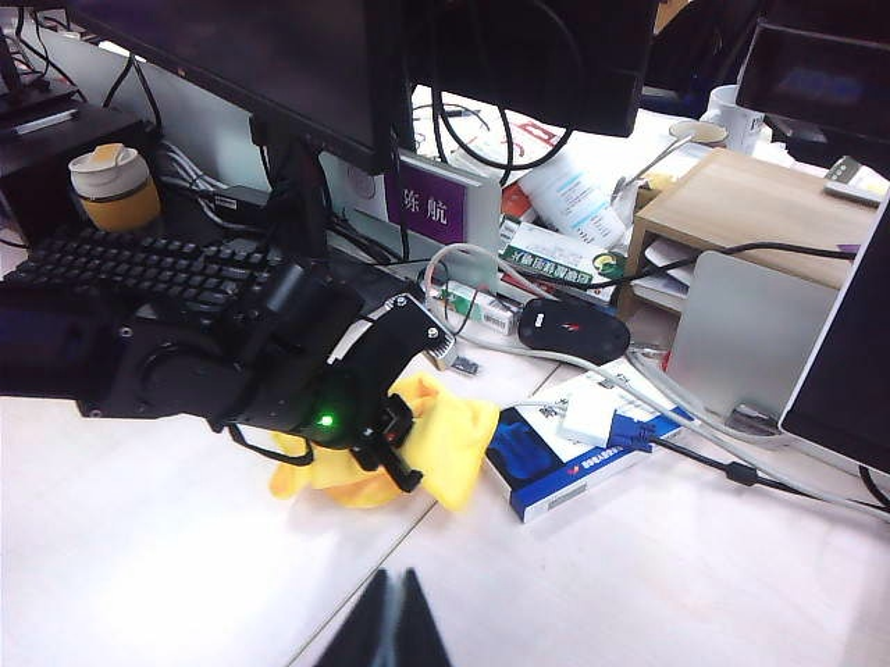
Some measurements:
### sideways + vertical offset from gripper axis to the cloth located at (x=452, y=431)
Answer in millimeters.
You'd move 2 mm to the right and 244 mm down.

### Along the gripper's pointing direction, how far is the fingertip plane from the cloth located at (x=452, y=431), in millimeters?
320 mm or so.

